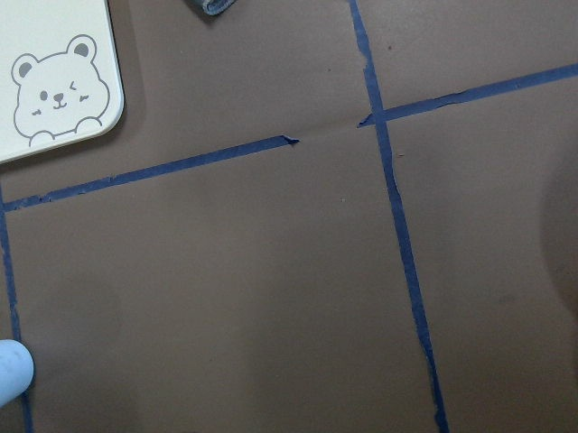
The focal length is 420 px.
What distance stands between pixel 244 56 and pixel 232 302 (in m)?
0.229

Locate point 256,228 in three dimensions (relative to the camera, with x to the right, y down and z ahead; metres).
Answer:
(-0.031, 0.012, 0.381)

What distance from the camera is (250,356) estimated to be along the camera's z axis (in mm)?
377

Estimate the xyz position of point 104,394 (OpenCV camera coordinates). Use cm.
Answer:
(-17.9, 17.4, 40.2)

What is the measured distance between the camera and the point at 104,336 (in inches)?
15.95

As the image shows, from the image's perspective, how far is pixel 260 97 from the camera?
38.5cm

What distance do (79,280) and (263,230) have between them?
19.4 centimetres

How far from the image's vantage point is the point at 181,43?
0.403 metres

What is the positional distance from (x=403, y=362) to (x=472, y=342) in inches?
2.31

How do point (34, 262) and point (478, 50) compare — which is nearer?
point (478, 50)

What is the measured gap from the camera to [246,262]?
0.382 meters

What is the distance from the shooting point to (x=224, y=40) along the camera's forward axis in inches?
15.53

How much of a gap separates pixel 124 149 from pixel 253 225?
15.1 centimetres

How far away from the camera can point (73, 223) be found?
1.366 feet

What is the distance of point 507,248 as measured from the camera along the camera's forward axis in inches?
13.38

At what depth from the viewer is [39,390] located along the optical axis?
416 millimetres

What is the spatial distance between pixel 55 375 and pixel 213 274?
0.194 m

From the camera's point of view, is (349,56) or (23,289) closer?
(349,56)

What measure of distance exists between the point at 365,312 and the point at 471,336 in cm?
8.7

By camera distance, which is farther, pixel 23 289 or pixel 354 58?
pixel 23 289

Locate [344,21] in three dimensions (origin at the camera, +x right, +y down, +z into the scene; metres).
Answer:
(0.049, -0.174, 0.373)
